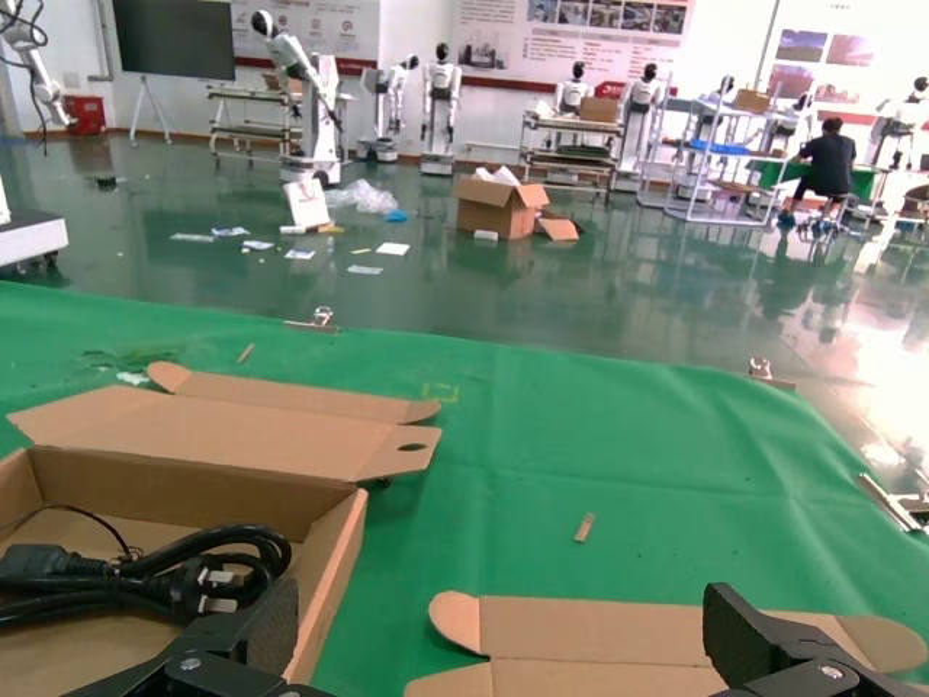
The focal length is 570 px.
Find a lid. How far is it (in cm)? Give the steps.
Pixel: (179, 381)
Edges: (149, 375), (433, 415)
Size in the image = √((433 - 149)² + (415 - 375)²) = 287 px
Real size ≈ 29.2 cm
Depth = focal length · real size / size in the image = 570 · 29.2 / 287 = 58.0 cm
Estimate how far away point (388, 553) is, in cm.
40.2
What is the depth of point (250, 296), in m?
2.901
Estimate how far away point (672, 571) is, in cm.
41.0
